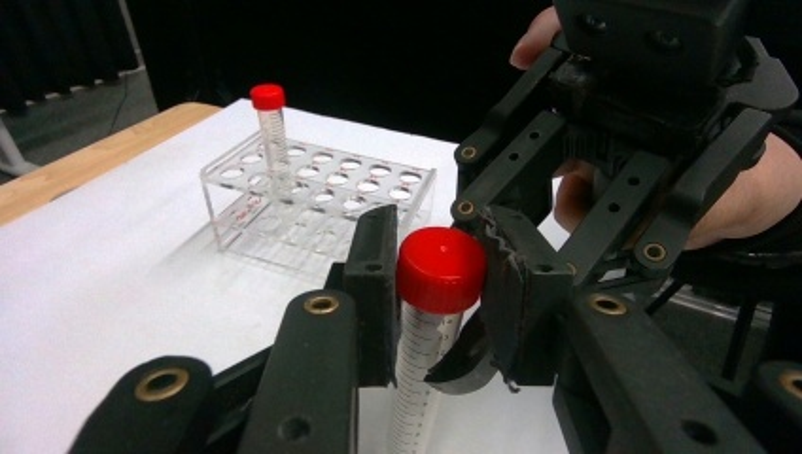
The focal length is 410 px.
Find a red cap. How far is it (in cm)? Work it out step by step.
Position in the image: (441, 254)
Edge pixels: (440, 227), (440, 313)
Apparent span = 313 − 227 = 86 px
Real span ≈ 2.1 cm
Depth = focal length × real span / apparent span = 410 × 2.1 / 86 = 10.0 cm
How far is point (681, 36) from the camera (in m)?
0.109
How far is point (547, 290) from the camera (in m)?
0.072
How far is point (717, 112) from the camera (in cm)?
12.0
